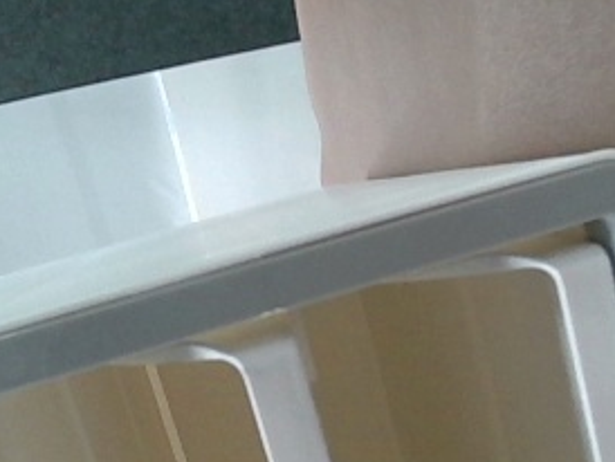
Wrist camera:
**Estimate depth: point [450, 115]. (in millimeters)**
Somewhere near 332mm.

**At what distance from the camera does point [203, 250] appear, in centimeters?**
It's roughly 21.2cm from the lens.

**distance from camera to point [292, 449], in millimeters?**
Roughly 169mm.

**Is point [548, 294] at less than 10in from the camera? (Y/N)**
Y

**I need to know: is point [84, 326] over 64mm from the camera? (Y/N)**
Y

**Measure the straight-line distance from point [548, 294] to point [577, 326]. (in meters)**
Around 0.010m, point to point.

